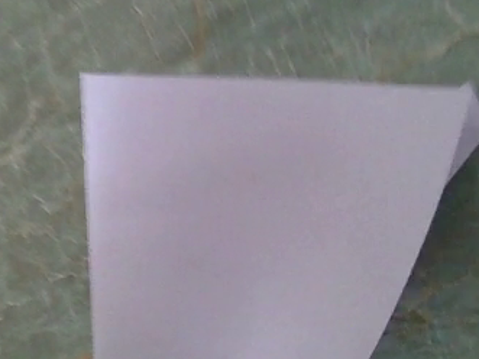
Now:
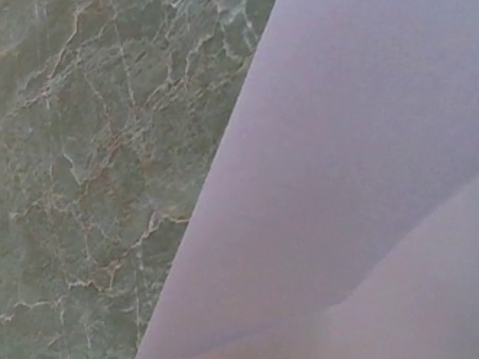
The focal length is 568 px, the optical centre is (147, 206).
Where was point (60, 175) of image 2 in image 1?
[33, 211]
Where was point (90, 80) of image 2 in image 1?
[50, 148]
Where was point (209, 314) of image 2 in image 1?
[152, 269]
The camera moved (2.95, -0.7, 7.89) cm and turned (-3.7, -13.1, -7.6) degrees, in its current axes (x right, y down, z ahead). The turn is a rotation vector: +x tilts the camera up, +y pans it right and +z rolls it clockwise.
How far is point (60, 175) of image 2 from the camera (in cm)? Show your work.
Same point in image 1: (33, 211)
Lens distortion: small
Without the rotation = (33, 211) rotated by (3.7, 13.1, 7.6) degrees = (167, 168)
Parallax in x = 167 − 60 = 107 px
Pixels from centre = 167 − 147 = 20 px
Depth = (focal length × move right − pixels from centre × move ahead) / parallax = (568 × 2.95 − 20 × 7.89) / 107 = (1675.6 − 157.8) / 107 = 1517.8 / 107 = 14.2 cm
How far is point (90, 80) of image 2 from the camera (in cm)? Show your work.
Same point in image 1: (50, 148)
Lens distortion: small
Without the rotation = (50, 148) rotated by (3.7, 13.1, 7.6) degrees = (191, 108)
Parallax in x = 191 − 90 = 101 px
Pixels from centre = 191 − 147 = 44 px
Depth = (focal length × move right − pixels from centre × move ahead) / parallax = (568 × 2.95 − 44 × 7.89) / 101 = (1675.6 − 347.16) / 101 = 1328.44 / 101 = 13.2 cm
